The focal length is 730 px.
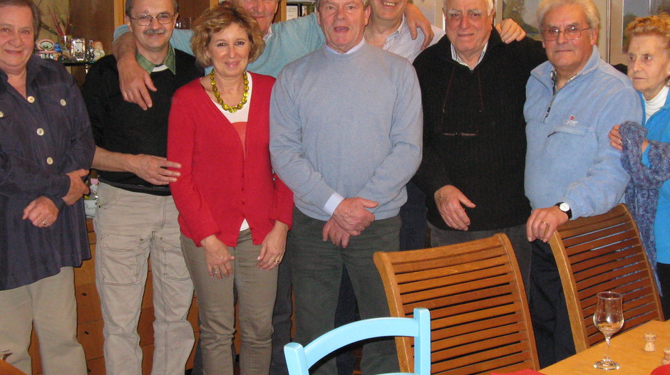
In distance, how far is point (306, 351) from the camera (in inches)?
56.5

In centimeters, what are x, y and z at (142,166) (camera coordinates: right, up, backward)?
(-69, 7, -261)

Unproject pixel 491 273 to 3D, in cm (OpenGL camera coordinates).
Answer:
(43, -24, -201)

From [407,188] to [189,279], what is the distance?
93 cm

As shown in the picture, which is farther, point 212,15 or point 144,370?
point 144,370

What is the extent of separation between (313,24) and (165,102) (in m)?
0.71

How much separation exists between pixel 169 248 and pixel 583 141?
1.56 metres

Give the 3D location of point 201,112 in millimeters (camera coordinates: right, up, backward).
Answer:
(-457, 256, -2492)

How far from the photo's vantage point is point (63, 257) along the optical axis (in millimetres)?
2562

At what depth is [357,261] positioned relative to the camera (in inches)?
102

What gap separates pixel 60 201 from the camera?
253cm

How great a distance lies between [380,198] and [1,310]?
1334 millimetres

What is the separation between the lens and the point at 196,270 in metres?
2.60

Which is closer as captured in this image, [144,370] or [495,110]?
[495,110]

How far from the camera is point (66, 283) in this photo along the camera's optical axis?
2596 mm

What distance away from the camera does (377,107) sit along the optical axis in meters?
2.49

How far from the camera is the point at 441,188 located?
2648mm

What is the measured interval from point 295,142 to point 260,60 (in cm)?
53

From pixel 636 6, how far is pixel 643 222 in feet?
12.0

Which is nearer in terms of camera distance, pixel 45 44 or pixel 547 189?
pixel 547 189

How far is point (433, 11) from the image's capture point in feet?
15.4
